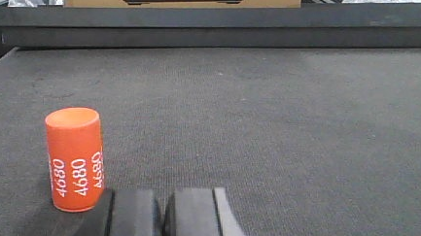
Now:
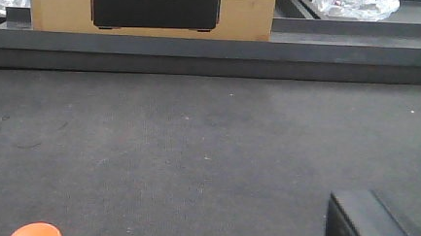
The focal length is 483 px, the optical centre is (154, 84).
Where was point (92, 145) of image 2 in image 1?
[126, 94]
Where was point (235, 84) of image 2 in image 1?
[268, 51]
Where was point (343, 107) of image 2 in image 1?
[383, 64]
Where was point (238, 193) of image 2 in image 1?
[279, 122]
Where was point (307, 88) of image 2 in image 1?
[343, 53]
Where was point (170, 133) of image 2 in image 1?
[204, 84]
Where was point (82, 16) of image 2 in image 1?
out of view
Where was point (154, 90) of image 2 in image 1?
[185, 58]
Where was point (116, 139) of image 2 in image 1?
[149, 89]
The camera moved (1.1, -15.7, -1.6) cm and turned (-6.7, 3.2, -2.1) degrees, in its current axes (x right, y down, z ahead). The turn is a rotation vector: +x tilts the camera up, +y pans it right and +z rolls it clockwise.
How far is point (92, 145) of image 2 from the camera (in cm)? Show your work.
In image 1: (126, 94)
Lens distortion: small
Corrected for the turn = (126, 94) rotated by (6.7, -3.2, 2.1) degrees = (99, 36)
Disparity in y = 36 - 145 = -109 px
Pixels from centre = 36 - 84 = -48 px
Depth = (focal length × move down - pixels from centre × move ahead) / disparity = (483 × (-15.7) - (-48) × (-1.6)) / (-109) = (-7583.1 - 76.8) / (-109) = -7659.9 / (-109) = 70.3 cm
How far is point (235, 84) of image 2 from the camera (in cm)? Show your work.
In image 1: (268, 51)
Lens distortion: small
Corrected for the turn = (268, 51) rotated by (6.7, -3.2, 2.1) degrees = (243, -2)
Disparity in y = -2 - 84 = -86 px
Pixels from centre = -2 - 84 = -86 px
Depth = (focal length × move down - pixels from centre × move ahead) / disparity = (483 × (-15.7) - (-86) × (-1.6)) / (-86) = (-7583.1 - 137.6) / (-86) = -7720.7 / (-86) = 89.8 cm
